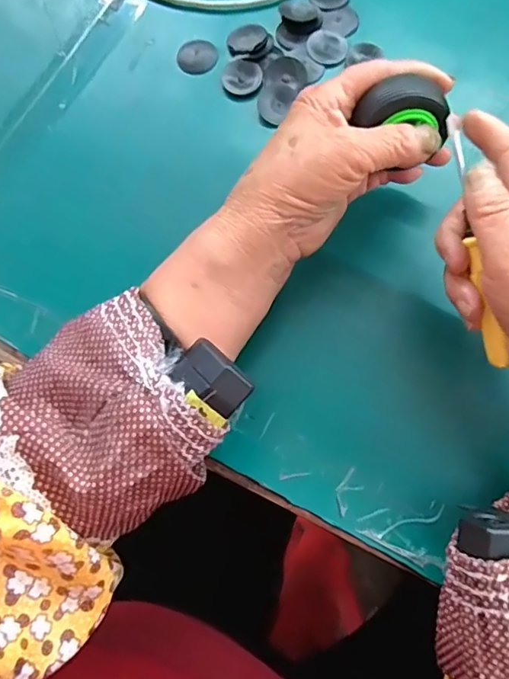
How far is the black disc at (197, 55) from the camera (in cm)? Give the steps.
Edge pixels: (176, 57), (218, 57)
Actual size ≈ 3.0 cm
Apparent size = 218 - 176 = 42 px
Focal length ≈ 520 px
Depth = focal length × actual size / apparent size = 520 × 3.0 / 42 = 37.1 cm
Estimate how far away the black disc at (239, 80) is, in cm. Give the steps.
Edge pixels: (220, 77), (263, 77)
Actual size ≈ 2.9 cm
Apparent size = 263 - 220 = 43 px
Depth = focal length × actual size / apparent size = 520 × 2.9 / 43 = 35.1 cm
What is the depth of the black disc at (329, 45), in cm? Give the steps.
Edge pixels: (307, 39), (346, 56)
Actual size ≈ 2.9 cm
Apparent size = √((346 - 307)² + (56 - 39)²) = 43 px
Depth = focal length × actual size / apparent size = 520 × 2.9 / 43 = 35.1 cm
